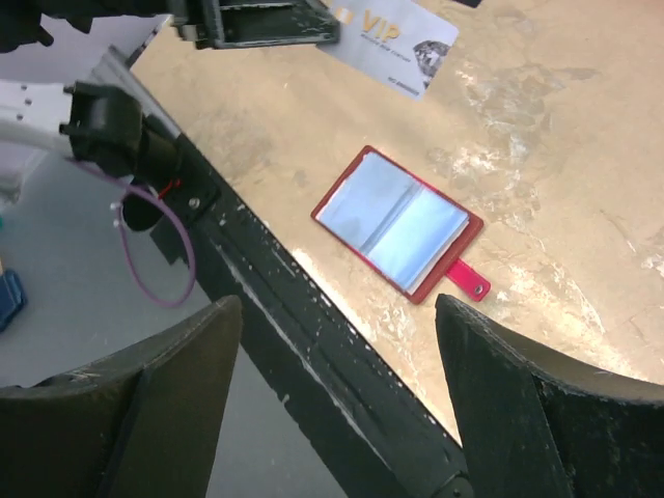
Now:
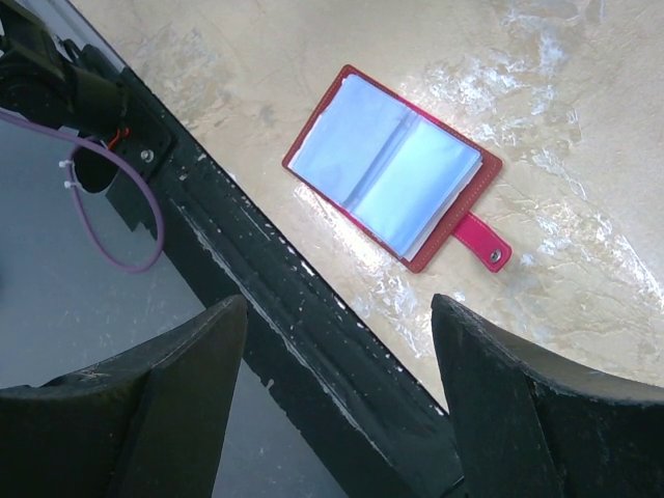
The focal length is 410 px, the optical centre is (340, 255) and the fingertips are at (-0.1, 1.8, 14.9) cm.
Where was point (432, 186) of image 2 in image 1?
[430, 237]
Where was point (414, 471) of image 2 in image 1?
[409, 474]
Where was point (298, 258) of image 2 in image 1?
[318, 292]
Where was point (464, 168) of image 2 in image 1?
[455, 225]
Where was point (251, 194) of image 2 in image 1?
[281, 238]
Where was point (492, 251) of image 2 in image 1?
[476, 286]
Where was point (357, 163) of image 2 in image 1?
[372, 218]
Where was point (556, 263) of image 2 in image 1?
[524, 298]
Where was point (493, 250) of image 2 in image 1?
[476, 285]
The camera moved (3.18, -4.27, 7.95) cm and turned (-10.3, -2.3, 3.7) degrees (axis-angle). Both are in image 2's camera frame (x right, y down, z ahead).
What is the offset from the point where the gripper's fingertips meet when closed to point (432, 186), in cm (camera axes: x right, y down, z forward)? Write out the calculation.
In image 1: (430, 237)
Lens distortion: small
Without the rotation = (430, 237) rotated by (10.3, 2.3, -3.7) degrees = (446, 155)
Disparity in y = 155 - 186 = -31 px
Pixels from centre = 155 - 255 = -100 px
Depth = (focal length · move down - pixels from centre · move ahead) / disparity = (410 · (-4.27) - (-100) · 7.95) / (-31) = (-1750.7 - (-795)) / (-31) = -955.7 / (-31) = 30.8 cm
Right of the camera = (x - centre x) · depth / focal length = (432 - 340) · 30.8 / 410 = 6.9 cm
Down from the camera = (y - centre y) · depth / focal length = (186 - 255) · 30.8 / 410 = -5.2 cm
Offset = (right, down, depth) - fingertips = (6.9, -5.2, 30.8) - (-0.1, 1.8, 14.9) = (7.0, -7.0, 15.9) cm
Is that point where the fingertips would close? no
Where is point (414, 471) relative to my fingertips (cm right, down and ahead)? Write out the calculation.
In image 1: (409, 474)
Lens distortion: small
Without the rotation = (409, 474) rotated by (10.3, 2.3, -3.7) degrees = (431, 383)
Disparity in y = 383 - 471 = -88 px
Pixels from centre = 383 - 255 = 128 px
Depth = (focal length · move down - pixels from centre · move ahead) / disparity = (410 · (-4.27) - 128 · 7.95) / (-88) = (-1750.7 - 1017.6) / (-88) = -2768.3 / (-88) = 31.5 cm
Right of the camera ≈ 5.8 cm
Down from the camera ≈ 16.8 cm
Offset = (right, down, depth) - fingertips = (5.8, 16.8, 31.5) - (-0.1, 1.8, 14.9) = (5.9, 15.0, 16.6) cm
Is that point where the fingertips would close? no
